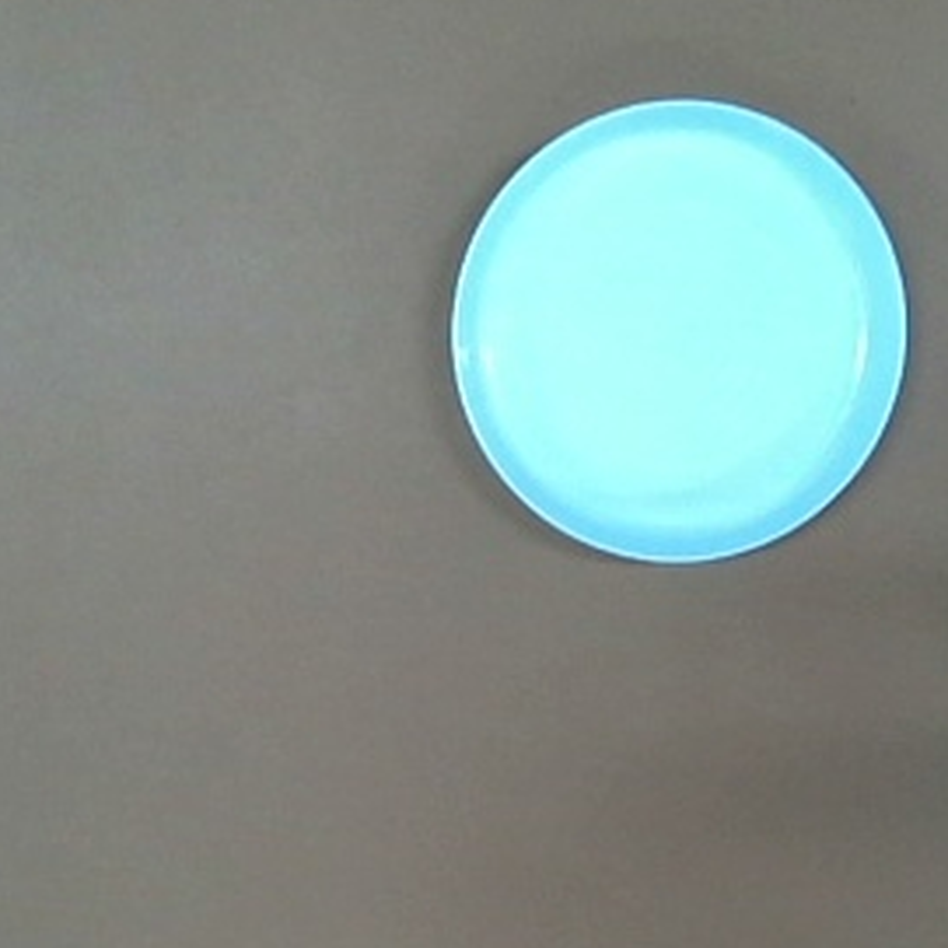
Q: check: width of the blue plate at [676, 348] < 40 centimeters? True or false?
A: true
